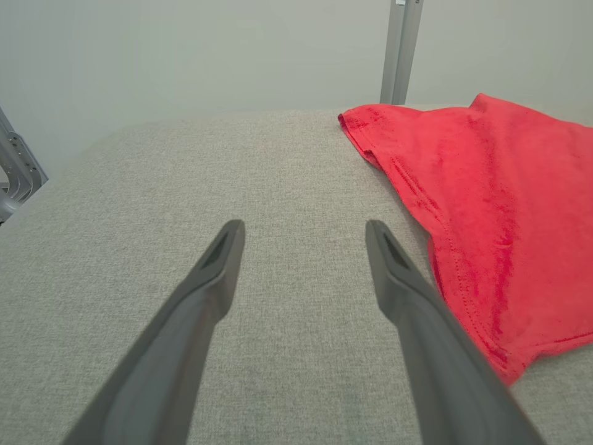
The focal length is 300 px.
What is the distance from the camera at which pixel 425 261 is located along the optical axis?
214 mm

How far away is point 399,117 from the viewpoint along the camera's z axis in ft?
1.128

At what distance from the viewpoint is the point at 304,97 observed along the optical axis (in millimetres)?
746

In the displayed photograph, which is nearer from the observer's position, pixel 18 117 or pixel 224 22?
pixel 224 22

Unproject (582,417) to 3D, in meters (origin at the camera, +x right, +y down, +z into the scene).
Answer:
(0.150, 0.103, 0.152)

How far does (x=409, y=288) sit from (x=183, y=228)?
0.216 meters

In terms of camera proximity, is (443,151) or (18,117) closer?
(443,151)

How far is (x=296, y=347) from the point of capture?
0.181 meters

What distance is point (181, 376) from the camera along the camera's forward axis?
0.207 ft

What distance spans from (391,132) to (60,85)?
32.62 inches

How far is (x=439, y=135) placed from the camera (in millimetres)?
331

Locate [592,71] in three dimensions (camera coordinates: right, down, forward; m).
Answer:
(0.747, -0.380, 0.705)

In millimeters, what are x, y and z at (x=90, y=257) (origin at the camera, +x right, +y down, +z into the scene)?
(-166, 28, 239)

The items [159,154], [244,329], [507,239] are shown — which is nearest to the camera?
[244,329]

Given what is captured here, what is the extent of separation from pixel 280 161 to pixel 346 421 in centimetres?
24.1

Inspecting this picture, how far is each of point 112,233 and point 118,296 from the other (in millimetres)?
71

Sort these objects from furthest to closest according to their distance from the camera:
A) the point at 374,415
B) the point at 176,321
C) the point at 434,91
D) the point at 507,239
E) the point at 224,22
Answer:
the point at 434,91, the point at 224,22, the point at 507,239, the point at 374,415, the point at 176,321

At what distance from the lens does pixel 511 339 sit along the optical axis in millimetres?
164

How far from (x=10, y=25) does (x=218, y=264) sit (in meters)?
0.939

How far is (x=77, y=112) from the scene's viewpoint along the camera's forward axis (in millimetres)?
756

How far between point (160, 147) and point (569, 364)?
1.394ft

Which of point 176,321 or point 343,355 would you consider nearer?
point 176,321

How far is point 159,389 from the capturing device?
2.30 inches
